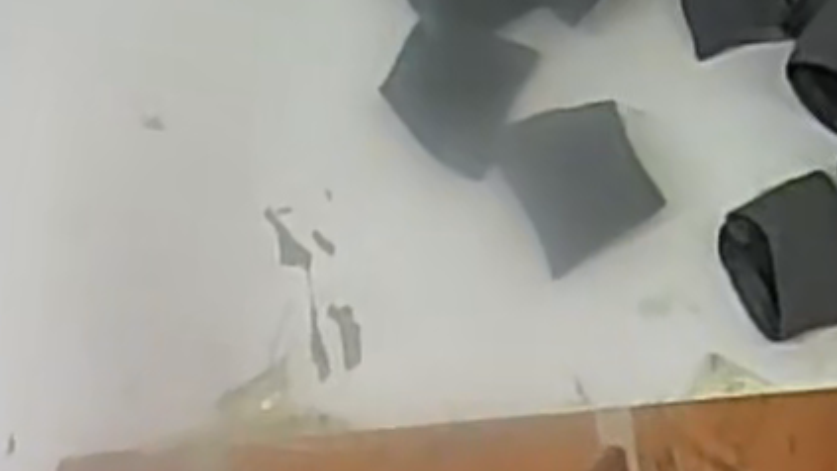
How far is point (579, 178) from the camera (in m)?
0.40
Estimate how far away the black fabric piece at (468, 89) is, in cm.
41.6
